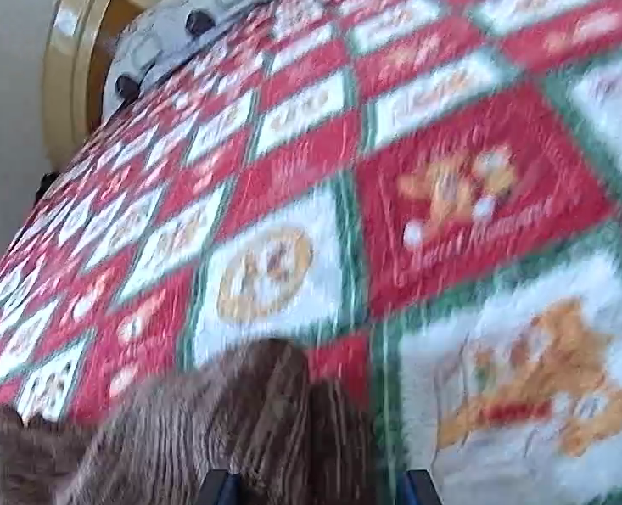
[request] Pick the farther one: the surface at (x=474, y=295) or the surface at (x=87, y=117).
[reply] surface at (x=87, y=117)
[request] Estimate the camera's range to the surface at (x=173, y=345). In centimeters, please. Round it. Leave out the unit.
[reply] 23
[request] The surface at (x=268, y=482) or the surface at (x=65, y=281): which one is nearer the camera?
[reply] surface at (x=268, y=482)
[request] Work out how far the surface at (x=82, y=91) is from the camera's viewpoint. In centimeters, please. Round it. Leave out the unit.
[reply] 158
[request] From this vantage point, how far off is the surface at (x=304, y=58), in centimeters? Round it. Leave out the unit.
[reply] 49
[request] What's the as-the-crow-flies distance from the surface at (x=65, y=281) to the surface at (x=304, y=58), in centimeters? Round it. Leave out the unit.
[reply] 31
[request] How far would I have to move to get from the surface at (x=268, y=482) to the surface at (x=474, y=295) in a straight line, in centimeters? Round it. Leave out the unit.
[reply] 8
